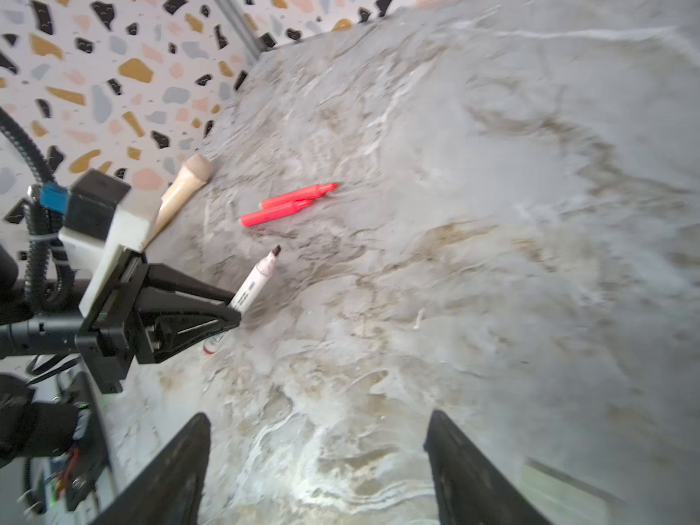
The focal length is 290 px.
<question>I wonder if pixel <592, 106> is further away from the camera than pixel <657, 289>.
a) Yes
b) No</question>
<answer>a</answer>
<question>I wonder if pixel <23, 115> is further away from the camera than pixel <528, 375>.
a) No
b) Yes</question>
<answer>b</answer>
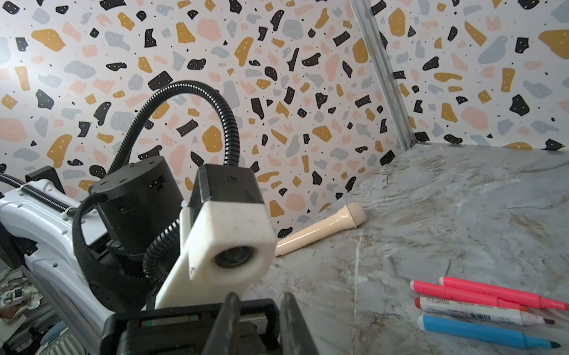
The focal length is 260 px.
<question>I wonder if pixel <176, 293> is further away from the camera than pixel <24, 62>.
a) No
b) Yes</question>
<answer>a</answer>
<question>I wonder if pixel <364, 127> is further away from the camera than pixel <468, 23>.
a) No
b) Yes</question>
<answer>b</answer>
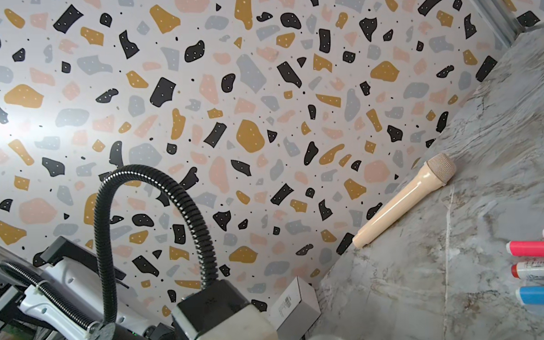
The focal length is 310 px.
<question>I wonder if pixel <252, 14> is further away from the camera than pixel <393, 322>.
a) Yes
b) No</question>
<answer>a</answer>
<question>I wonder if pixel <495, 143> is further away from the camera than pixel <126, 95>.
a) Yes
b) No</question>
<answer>b</answer>
